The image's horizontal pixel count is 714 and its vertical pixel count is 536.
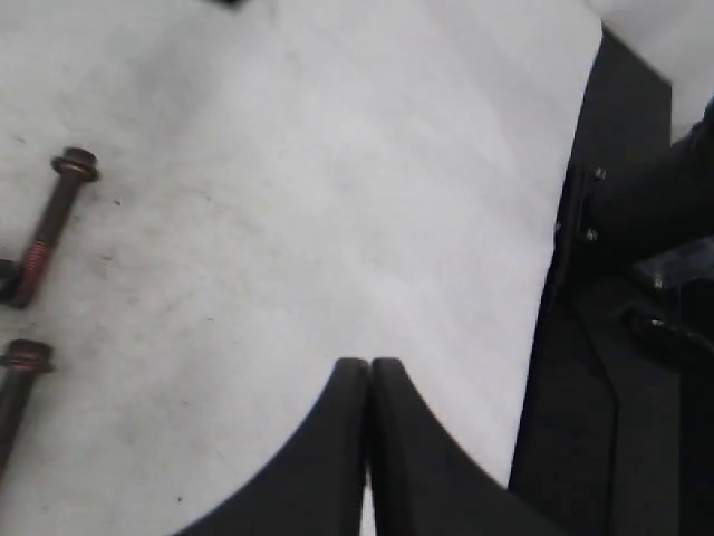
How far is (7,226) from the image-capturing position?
0.833 feet

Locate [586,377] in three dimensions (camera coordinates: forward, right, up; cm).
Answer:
(39.1, 16.1, -9.4)

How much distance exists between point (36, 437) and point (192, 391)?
0.210 feet

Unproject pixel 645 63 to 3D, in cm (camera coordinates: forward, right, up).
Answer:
(67.8, 35.0, 22.0)

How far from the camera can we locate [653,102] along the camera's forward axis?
64.9 cm

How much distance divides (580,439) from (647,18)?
0.51 m

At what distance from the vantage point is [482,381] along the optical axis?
0.35 m

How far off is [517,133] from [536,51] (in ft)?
0.48

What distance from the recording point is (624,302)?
0.44 m

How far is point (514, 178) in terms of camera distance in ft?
1.55

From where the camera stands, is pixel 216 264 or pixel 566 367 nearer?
pixel 216 264

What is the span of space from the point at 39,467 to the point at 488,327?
26.8cm

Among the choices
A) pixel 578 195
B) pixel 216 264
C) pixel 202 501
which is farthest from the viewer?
pixel 578 195

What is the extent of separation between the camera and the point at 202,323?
278 millimetres

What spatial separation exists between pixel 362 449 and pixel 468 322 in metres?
0.29

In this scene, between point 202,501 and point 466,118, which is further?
point 466,118

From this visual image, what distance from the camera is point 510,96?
531 millimetres

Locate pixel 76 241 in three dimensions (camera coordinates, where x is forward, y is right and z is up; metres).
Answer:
(0.266, -0.135, 0.001)

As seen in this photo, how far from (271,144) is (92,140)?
0.346 feet

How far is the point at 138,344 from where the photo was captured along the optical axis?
0.26 metres

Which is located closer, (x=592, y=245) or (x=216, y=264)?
(x=216, y=264)

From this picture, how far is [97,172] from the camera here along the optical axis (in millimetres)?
280

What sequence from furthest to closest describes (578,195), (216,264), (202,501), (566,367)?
(578,195) → (566,367) → (216,264) → (202,501)
